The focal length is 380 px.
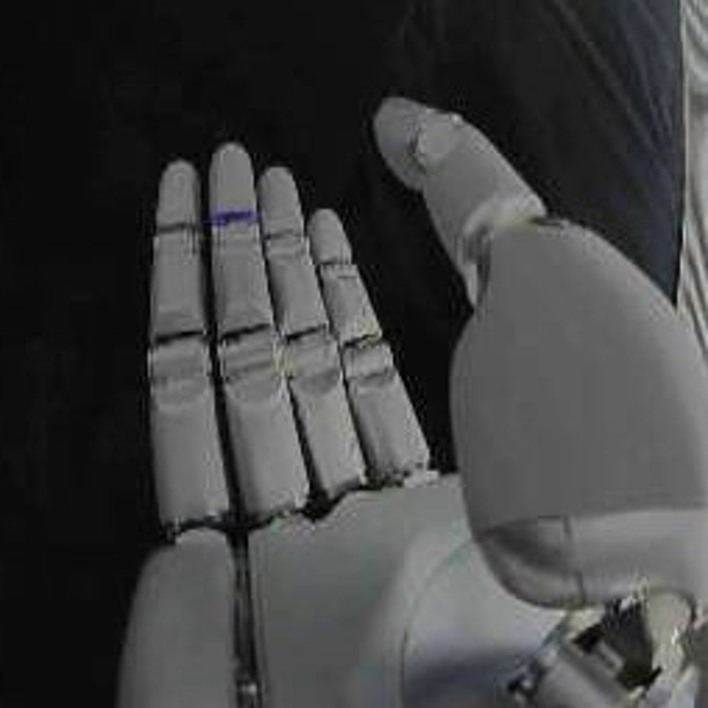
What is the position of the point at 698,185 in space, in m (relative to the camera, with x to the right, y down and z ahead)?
(1.585, -0.572, 1.165)

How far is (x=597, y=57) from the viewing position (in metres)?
0.880

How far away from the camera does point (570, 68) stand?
836mm

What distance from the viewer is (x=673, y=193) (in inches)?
46.18

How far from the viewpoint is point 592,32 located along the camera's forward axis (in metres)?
0.861

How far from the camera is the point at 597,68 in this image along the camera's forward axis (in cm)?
88.5

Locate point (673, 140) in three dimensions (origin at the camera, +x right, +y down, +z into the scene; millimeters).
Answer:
(1426, -731, 1150)

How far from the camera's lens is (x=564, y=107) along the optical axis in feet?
2.759

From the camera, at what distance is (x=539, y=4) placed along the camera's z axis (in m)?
0.759

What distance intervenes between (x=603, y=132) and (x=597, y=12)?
15.04 inches

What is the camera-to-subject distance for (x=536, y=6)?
0.757m

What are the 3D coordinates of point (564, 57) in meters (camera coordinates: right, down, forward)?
(0.597, -0.687, 0.820)

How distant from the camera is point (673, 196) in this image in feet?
3.833
